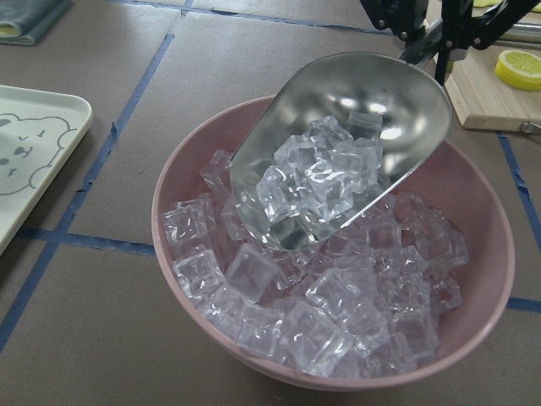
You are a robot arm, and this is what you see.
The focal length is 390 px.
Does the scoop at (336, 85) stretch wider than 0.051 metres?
Yes
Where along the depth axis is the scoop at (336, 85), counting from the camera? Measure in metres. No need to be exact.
0.25 metres, roughly.
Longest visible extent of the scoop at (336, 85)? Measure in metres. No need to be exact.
Looks like 0.15 metres.
